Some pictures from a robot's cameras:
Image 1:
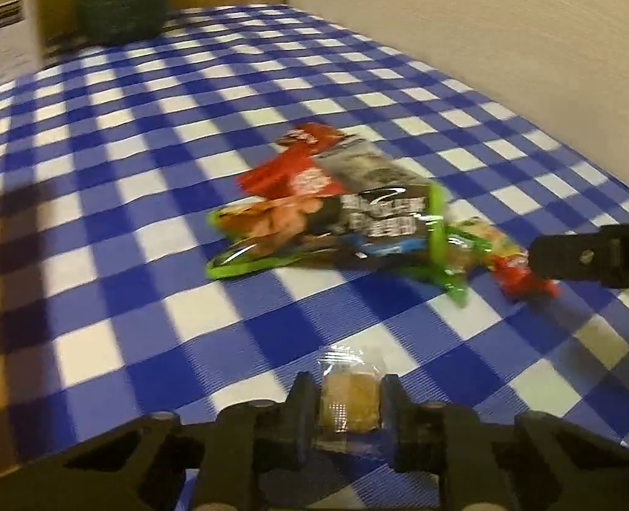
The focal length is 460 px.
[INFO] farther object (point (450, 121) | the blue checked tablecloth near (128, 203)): point (450, 121)
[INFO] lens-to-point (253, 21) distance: 57.8cm
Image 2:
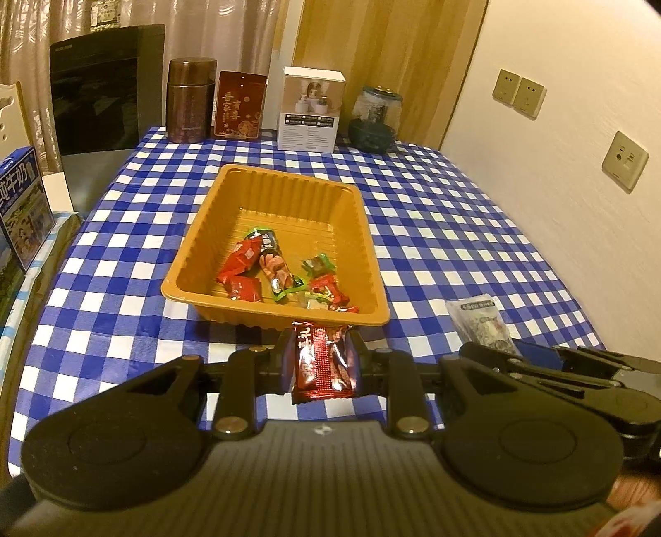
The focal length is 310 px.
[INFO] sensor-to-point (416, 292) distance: 41.5cm
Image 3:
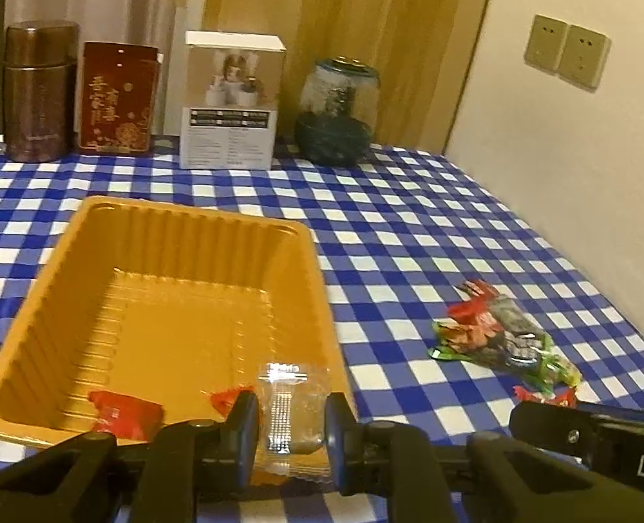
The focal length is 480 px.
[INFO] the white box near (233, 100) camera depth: 62.6cm
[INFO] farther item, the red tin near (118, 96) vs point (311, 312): the red tin near (118, 96)
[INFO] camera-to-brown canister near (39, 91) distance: 54.2cm
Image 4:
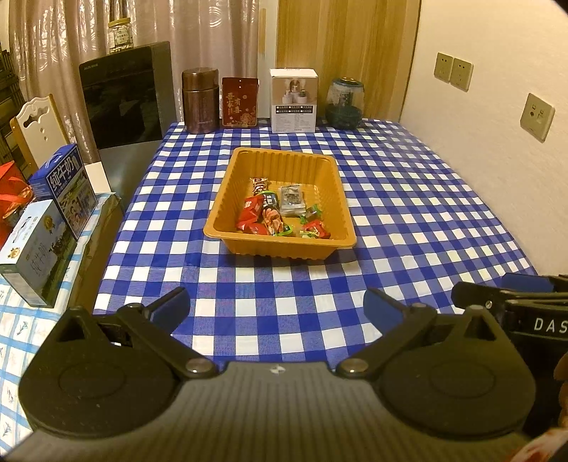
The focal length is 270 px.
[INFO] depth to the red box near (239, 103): 72.9cm
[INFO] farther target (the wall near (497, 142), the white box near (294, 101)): the white box
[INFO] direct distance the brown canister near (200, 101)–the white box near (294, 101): 27.5cm
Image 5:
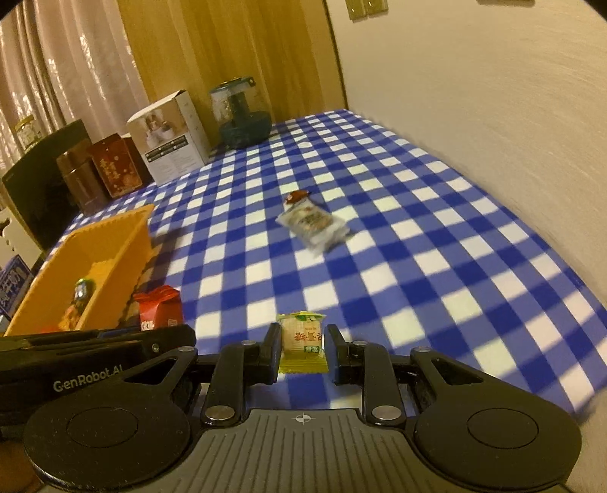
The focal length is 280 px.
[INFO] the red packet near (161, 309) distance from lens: 16.4cm
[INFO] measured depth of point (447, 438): 4.3cm
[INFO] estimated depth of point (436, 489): 3.1cm
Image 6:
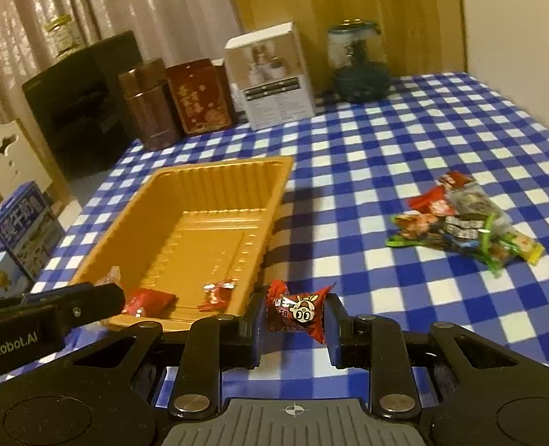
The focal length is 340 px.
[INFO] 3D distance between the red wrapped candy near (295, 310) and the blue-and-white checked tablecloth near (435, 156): 42.2cm
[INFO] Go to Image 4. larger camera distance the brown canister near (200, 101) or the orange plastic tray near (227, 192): the brown canister
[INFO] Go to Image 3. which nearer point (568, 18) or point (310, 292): point (310, 292)
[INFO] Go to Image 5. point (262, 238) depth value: 34.2cm
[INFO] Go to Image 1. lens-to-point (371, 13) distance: 54.4cm
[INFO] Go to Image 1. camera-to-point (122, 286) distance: 20.7cm
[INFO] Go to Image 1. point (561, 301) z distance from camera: 22.2cm
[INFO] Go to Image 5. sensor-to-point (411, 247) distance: 27.3cm
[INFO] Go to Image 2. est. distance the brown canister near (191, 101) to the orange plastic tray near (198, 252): 44.9cm
